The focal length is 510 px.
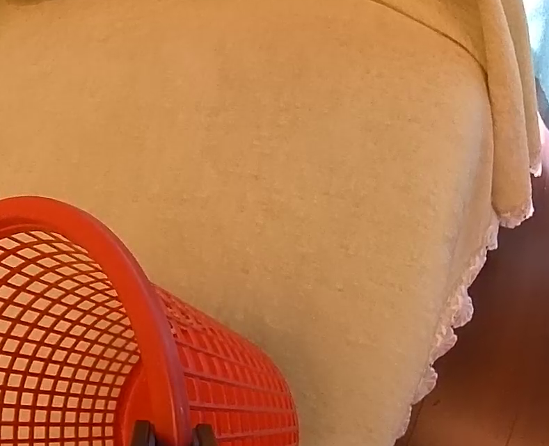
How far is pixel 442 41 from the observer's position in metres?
0.419

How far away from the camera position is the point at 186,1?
19.33 inches

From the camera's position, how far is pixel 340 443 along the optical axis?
1.062 ft

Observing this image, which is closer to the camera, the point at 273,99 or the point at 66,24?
the point at 273,99

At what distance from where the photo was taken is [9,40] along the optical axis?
1.788ft

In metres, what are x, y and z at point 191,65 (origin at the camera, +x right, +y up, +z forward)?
(-0.070, 0.144, 0.457)

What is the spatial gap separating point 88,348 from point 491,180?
436 mm

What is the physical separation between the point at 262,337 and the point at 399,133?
0.608 ft

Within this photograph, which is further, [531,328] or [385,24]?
[531,328]

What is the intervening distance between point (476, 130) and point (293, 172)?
0.163m

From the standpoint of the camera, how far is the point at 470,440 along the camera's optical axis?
2.106 ft

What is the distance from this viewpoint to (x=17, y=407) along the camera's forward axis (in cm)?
21.9

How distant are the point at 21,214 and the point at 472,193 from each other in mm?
359

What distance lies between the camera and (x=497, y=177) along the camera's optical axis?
51.1 centimetres

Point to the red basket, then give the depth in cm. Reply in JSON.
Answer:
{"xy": [33, 357], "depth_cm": 22.5}

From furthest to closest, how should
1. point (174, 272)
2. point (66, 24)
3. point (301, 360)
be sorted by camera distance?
point (66, 24) → point (174, 272) → point (301, 360)

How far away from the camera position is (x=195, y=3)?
48.8 centimetres

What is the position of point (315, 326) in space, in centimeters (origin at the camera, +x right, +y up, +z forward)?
(2.9, -6.9, 35.2)
